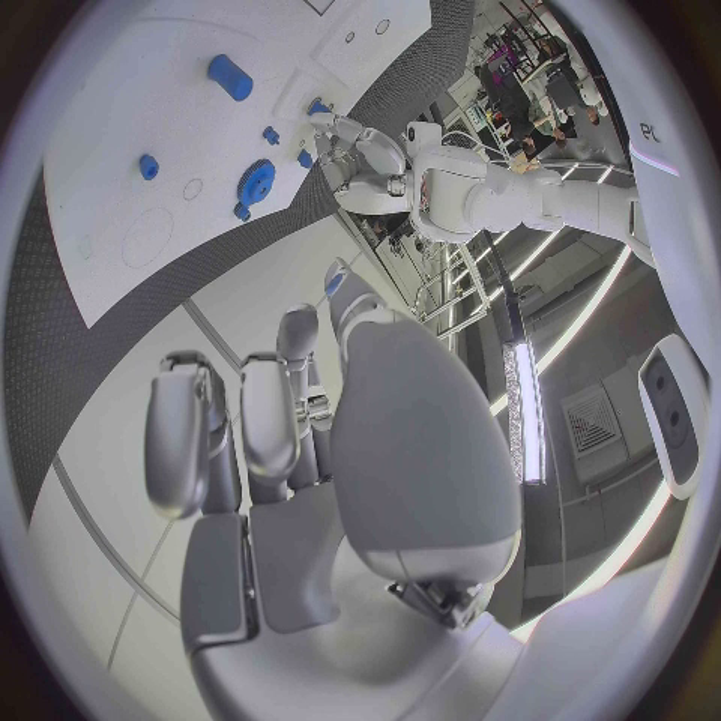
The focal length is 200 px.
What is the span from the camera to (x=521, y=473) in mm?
418

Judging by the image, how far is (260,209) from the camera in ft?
1.011

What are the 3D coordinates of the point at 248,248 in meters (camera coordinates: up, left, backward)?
(0.205, 0.236, -0.394)

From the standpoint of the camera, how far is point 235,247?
0.337 m

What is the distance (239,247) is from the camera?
0.353m

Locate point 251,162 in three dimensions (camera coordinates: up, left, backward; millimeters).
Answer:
(207, 132, -194)

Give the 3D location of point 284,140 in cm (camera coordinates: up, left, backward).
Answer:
(24.6, 9.5, -20.6)

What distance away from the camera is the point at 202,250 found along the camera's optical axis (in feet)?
0.816

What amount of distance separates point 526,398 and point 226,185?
78.2cm

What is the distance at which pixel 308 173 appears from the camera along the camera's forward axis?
34.1 centimetres

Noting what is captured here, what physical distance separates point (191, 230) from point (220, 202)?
0.048m

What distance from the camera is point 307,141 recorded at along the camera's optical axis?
0.245 m

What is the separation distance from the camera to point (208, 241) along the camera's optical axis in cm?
24.6

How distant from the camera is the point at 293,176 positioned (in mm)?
305

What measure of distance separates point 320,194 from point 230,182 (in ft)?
1.154
